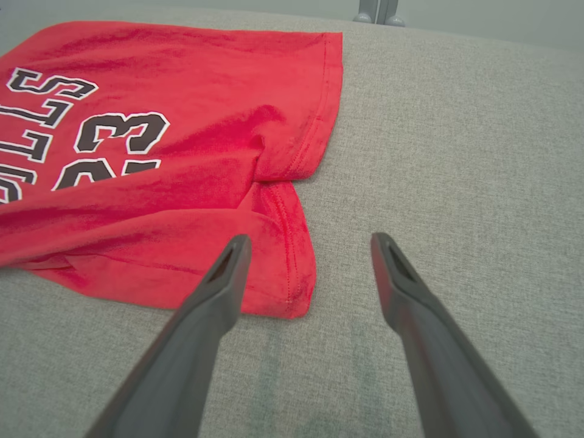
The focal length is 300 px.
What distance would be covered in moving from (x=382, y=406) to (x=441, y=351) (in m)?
0.127

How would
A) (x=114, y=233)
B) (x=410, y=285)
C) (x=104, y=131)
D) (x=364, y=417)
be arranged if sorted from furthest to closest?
1. (x=104, y=131)
2. (x=114, y=233)
3. (x=364, y=417)
4. (x=410, y=285)

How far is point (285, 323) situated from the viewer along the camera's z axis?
18.5cm

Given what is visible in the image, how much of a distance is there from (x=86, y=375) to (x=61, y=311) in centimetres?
4.6

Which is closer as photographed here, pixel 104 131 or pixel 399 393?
pixel 399 393

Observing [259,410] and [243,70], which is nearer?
[259,410]

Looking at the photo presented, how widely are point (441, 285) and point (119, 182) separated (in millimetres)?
222

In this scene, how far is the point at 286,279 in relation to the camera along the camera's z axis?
173 mm

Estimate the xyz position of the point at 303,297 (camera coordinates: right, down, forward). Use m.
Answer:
(0.007, 0.045, 0.173)

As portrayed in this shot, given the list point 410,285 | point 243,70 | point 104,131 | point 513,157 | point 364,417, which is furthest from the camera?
point 243,70

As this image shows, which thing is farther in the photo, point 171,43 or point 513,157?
point 171,43

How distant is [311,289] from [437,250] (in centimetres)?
9.1

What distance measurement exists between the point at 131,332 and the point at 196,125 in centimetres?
15.7

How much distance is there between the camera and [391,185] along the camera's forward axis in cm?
22.3

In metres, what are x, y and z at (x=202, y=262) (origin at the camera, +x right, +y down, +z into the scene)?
(-0.051, 0.025, 0.174)

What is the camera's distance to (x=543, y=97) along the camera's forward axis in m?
0.269

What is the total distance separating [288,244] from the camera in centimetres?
19.3

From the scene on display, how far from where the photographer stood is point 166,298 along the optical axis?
0.175 m

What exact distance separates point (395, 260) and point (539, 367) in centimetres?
15.2

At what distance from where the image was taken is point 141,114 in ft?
0.853

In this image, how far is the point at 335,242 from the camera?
0.673 feet

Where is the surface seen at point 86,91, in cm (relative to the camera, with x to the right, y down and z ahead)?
(-18.4, -11.4, 26.8)

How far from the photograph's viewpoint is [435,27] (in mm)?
575
